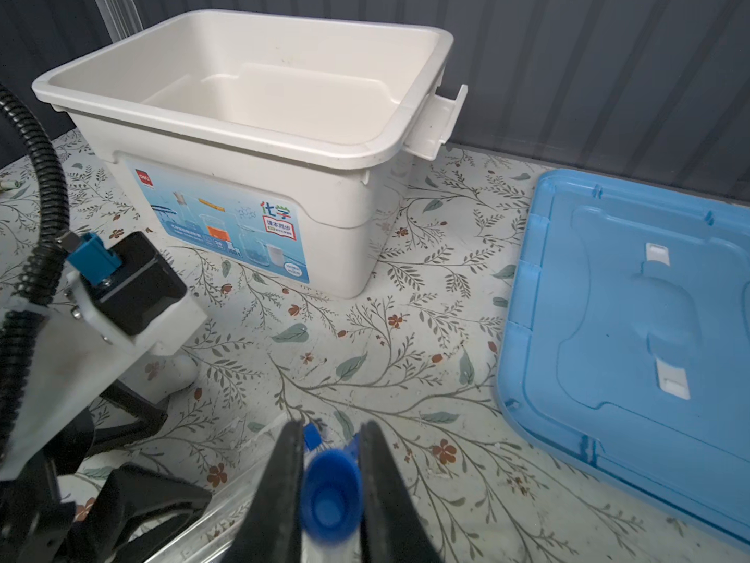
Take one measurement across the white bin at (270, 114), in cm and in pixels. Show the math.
Actual size ~ 26.0 cm
Edge pixels: (194, 244), (275, 15)
Size in pixels = sqrt((275 - 194)**2 + (244 - 15)**2) = 243 px
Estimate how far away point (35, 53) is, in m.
0.58
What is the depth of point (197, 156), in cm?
27.1
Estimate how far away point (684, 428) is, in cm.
24.9
